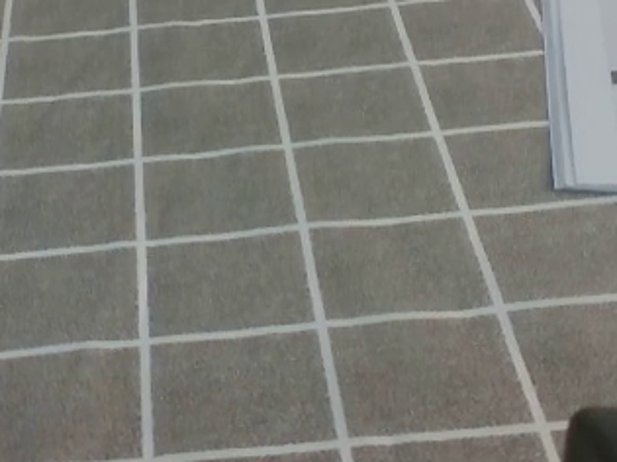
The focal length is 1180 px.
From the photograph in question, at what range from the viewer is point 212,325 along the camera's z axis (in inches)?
13.48

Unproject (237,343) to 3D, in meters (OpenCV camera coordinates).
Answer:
(-0.020, 0.032, 0.337)

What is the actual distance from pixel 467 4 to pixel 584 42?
1.97 inches

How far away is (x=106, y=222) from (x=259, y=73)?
0.097m

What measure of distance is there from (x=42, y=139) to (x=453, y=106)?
146 millimetres

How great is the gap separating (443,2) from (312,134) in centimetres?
10.0

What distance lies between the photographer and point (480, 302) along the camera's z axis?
34.9 centimetres

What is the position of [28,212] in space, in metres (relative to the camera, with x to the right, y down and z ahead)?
(-0.092, -0.006, 0.382)

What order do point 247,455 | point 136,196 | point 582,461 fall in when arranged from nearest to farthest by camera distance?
point 582,461, point 247,455, point 136,196

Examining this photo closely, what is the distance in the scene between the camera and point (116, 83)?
43.8 cm

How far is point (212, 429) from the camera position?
0.314 m

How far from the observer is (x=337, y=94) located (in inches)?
16.91

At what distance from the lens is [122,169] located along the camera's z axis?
39.9cm

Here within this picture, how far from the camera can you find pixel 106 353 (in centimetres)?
33.5

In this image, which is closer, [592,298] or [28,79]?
[592,298]

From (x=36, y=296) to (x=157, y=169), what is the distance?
2.71 inches

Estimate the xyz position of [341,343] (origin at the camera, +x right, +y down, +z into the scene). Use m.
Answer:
(0.009, 0.032, 0.337)

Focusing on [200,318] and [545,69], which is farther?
[545,69]

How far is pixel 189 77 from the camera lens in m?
0.440

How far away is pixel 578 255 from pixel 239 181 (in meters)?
0.109

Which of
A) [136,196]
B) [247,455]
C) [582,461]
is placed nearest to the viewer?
[582,461]

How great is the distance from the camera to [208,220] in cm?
37.8

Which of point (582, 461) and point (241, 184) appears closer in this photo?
point (582, 461)
